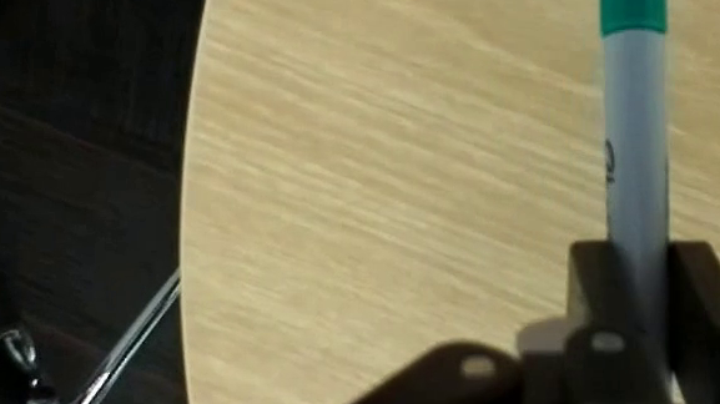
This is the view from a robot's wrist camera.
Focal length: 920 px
Point (311, 35) lies at roughly 30 cm from the camera.
From the viewpoint, point (230, 338) is farther than point (716, 124) by approximately 10 cm.
The distance between the lens and point (399, 210) is 31 cm.
The estimated distance from point (716, 124) to point (273, 235) is 16 cm.
In this image, the depth of point (413, 104) is roughly 30 cm.
Point (273, 235) appears at a camera distance of 33 cm.
